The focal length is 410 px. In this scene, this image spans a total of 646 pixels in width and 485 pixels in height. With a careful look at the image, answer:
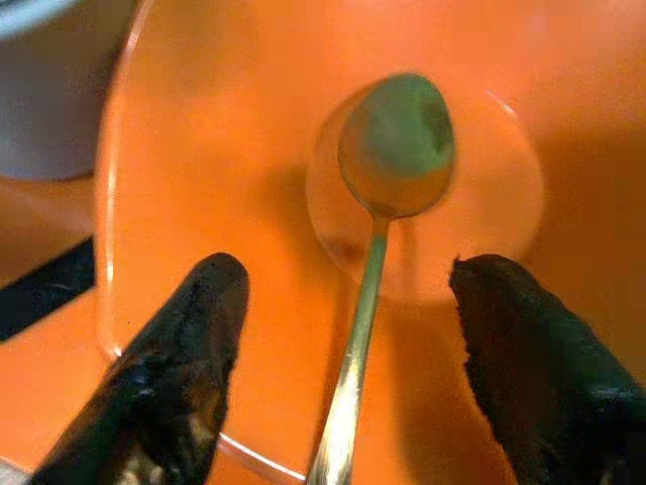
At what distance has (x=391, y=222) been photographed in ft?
0.52

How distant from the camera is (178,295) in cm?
7.9

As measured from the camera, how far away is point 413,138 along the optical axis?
147 mm

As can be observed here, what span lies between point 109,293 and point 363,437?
0.245ft

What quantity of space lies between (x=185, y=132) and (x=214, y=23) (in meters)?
0.03

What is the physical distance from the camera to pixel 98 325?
0.298 feet

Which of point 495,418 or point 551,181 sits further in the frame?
point 551,181

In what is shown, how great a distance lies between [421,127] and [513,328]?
0.304ft

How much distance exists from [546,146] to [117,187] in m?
0.17

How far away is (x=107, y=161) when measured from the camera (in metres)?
0.10

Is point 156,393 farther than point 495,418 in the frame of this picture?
No

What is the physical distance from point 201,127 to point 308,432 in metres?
0.09

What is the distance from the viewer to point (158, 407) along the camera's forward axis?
0.198 ft

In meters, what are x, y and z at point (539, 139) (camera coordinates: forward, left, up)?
(0.174, -0.093, 0.043)

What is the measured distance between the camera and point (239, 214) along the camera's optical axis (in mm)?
134

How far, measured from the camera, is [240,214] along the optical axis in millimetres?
134

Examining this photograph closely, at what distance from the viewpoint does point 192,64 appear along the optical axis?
0.12 m

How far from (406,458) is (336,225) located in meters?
0.08

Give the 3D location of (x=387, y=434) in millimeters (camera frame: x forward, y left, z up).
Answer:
(110, -17, -53)

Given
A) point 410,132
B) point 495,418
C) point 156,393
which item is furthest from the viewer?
point 410,132

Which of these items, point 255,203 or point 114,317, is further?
point 255,203

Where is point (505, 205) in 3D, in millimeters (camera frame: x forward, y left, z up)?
(171, -76, 14)

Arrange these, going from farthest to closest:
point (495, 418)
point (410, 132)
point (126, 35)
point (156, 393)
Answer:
point (410, 132)
point (126, 35)
point (495, 418)
point (156, 393)
